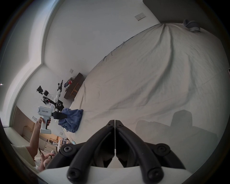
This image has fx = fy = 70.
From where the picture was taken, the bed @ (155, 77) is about 195 millimetres away.
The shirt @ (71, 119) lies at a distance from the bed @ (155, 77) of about 564 millimetres.
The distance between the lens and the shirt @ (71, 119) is 412 millimetres.
